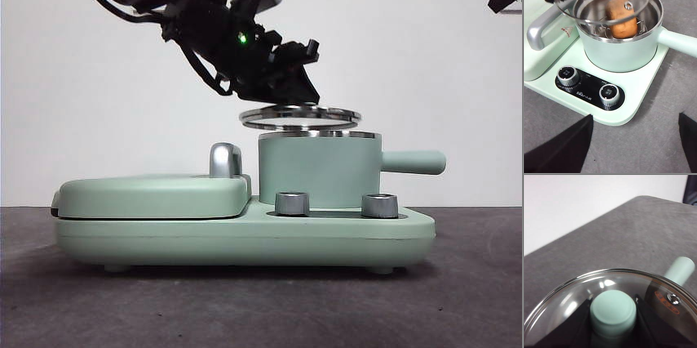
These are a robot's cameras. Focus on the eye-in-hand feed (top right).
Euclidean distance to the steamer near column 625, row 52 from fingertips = 19.1 centimetres
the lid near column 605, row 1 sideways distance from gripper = 6.0 centimetres left
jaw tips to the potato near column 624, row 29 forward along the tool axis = 21.9 centimetres
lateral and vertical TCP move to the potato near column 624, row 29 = 2.0 centimetres left, then 3.4 centimetres up
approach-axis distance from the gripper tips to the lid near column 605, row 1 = 27.6 centimetres
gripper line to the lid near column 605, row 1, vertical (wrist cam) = 8.0 centimetres up
